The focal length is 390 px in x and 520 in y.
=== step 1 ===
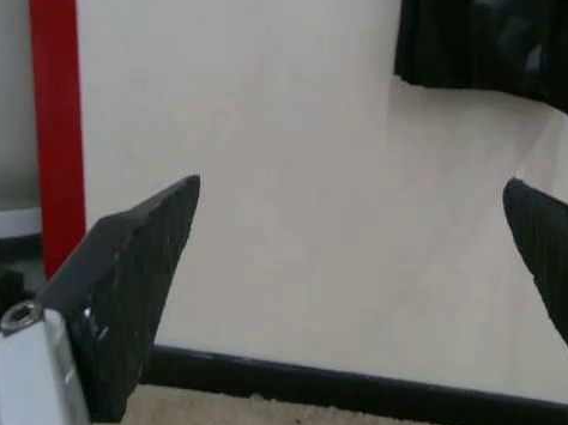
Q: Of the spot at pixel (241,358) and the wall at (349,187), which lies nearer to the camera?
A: The wall at (349,187).
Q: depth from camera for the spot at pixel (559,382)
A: About 56.6 centimeters.
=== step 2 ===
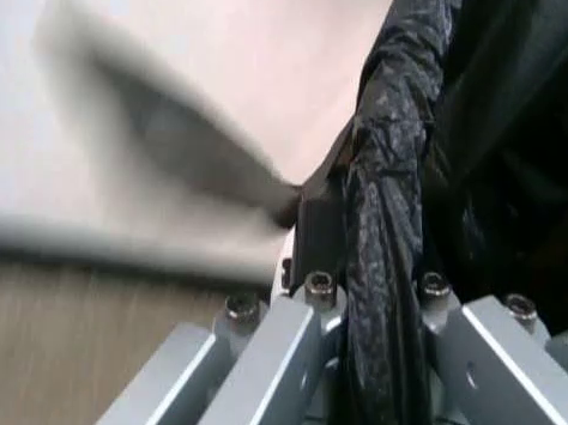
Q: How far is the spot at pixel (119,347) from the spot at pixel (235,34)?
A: About 32.2 centimeters.
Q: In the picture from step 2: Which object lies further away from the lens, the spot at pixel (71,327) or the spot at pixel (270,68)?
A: The spot at pixel (71,327).
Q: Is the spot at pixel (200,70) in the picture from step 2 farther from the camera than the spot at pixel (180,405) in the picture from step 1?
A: No.
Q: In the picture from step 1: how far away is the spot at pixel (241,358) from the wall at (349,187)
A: About 26.4 centimeters.
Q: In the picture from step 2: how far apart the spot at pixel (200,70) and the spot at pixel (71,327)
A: About 29.7 centimeters.
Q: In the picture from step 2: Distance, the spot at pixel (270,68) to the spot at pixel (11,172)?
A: About 27.3 centimeters.
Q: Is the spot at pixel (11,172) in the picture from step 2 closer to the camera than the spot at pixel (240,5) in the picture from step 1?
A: Yes.
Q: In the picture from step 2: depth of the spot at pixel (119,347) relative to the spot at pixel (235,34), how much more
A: About 12.5 centimeters.
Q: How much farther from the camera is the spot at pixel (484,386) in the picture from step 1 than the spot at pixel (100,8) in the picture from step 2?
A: 23.2 centimeters.
